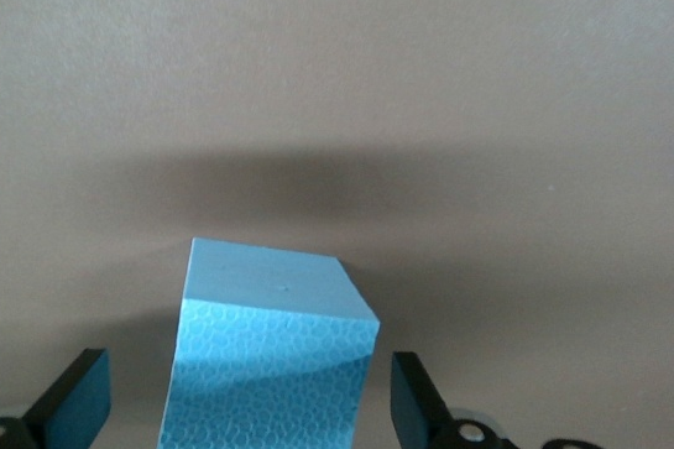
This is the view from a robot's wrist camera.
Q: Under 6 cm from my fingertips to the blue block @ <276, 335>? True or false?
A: true
